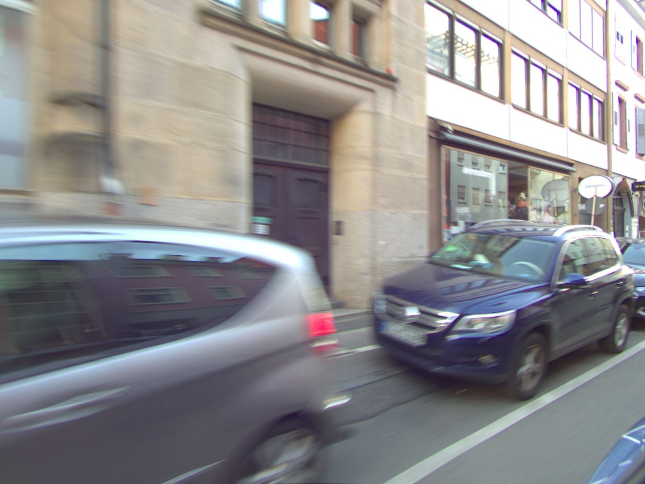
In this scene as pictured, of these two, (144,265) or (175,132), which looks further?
(175,132)

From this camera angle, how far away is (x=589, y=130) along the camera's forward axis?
48.8 ft

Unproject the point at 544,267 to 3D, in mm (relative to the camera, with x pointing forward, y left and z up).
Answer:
(4422, -2426, -269)

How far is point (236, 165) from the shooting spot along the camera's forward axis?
554 centimetres

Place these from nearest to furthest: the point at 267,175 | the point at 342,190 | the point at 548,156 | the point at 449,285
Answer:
the point at 449,285
the point at 267,175
the point at 342,190
the point at 548,156

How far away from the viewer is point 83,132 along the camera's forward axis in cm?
442

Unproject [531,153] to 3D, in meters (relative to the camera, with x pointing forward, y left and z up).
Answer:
(11.60, -6.01, 2.46)

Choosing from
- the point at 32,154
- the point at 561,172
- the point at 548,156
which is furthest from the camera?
the point at 561,172

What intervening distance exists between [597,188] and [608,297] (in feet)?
34.3

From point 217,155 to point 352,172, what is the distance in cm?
272

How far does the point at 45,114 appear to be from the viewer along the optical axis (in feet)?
15.3

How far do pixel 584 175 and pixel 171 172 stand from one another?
48.5ft

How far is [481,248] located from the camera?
601cm

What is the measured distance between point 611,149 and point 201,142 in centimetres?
1695

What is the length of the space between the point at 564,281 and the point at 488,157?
292 inches

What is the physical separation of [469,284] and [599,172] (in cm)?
1431

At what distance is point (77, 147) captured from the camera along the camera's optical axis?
436 centimetres

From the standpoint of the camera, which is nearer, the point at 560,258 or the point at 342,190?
the point at 560,258

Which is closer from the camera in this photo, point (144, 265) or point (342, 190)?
point (144, 265)

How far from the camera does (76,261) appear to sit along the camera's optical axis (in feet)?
5.48

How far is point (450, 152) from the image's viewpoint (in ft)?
34.5

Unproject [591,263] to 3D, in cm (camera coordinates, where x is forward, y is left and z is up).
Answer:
(485, -320, -25)

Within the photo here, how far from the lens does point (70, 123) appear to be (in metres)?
4.49
